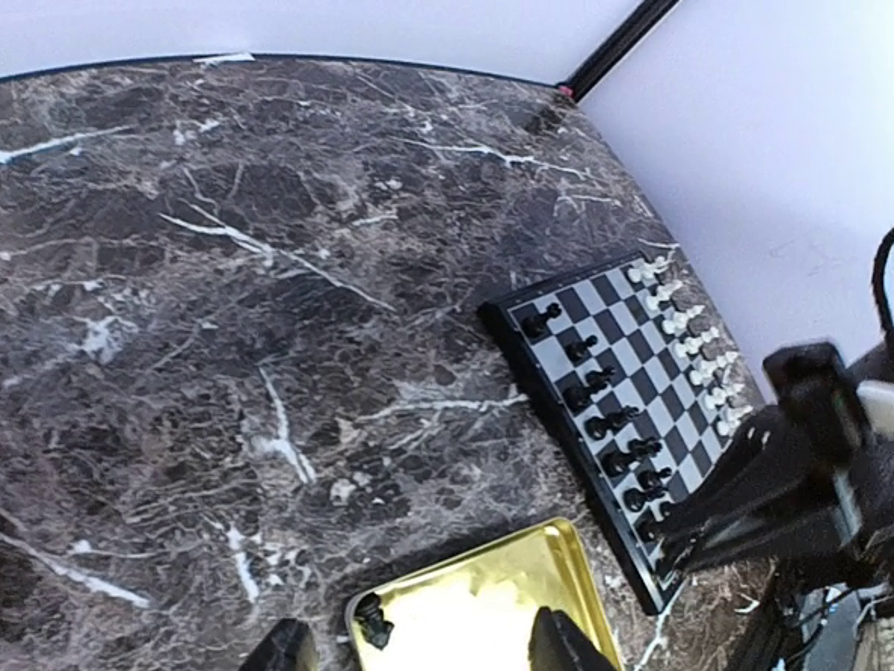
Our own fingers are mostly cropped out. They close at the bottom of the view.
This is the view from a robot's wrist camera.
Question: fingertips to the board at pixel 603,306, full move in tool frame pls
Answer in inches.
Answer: 7 in right; 2 in down; 15 in forward

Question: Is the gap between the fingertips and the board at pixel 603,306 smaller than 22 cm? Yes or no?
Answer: no

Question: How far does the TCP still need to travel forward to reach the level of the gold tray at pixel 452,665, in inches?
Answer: 4 in

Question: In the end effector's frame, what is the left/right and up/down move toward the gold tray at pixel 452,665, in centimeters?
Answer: 2 cm right; 18 cm down

